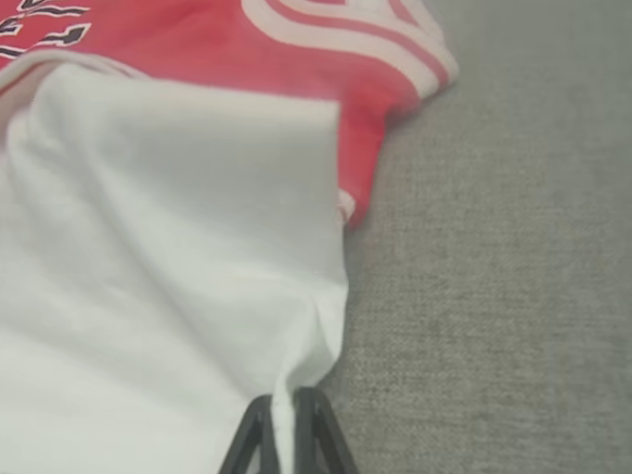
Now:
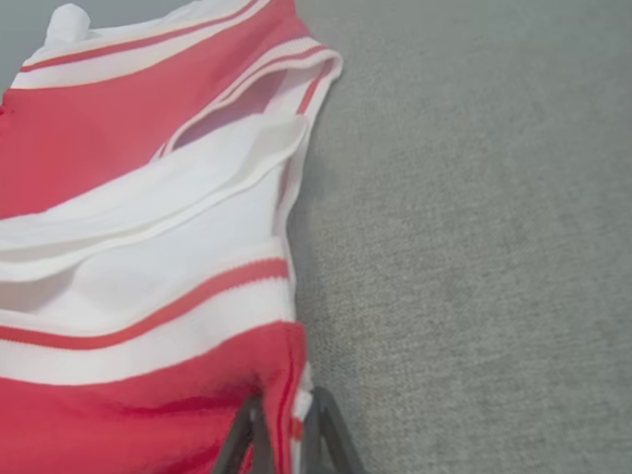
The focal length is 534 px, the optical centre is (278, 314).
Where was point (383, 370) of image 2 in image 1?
[505, 144]
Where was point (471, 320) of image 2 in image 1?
[585, 119]
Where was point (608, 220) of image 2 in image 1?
out of view
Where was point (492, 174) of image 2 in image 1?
[606, 28]
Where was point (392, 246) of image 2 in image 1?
[515, 66]
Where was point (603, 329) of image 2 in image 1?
out of view
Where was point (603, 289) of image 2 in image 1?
out of view
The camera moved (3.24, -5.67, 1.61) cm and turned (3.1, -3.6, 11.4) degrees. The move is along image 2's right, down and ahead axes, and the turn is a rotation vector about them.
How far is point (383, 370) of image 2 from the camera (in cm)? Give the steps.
Match in image 1: (505, 144)
Lens distortion: small
Corrected for the turn = (505, 144) rotated by (-3.1, 3.6, -11.4) degrees = (505, 126)
Disparity in y = 126 - 370 = -244 px
Pixels from centre = 126 - 314 = -188 px
Depth = (focal length * move down - pixels from centre * move ahead) / disparity = (534 * (-5.67) - (-188) * 1.61) / (-244) = (-3027.78 - (-302.68)) / (-244) = -2725.1 / (-244) = 11.2 cm
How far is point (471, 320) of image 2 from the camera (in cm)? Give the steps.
Match in image 1: (585, 119)
Lens distortion: small
Corrected for the turn = (585, 119) rotated by (-3.1, 3.6, -11.4) degrees = (581, 84)
Disparity in y = 84 - 320 = -236 px
Pixels from centre = 84 - 314 = -230 px
Depth = (focal length * move down - pixels from centre * move ahead) / disparity = (534 * (-5.67) - (-230) * 1.61) / (-236) = (-3027.78 - (-370.3)) / (-236) = -2657.48 / (-236) = 11.3 cm
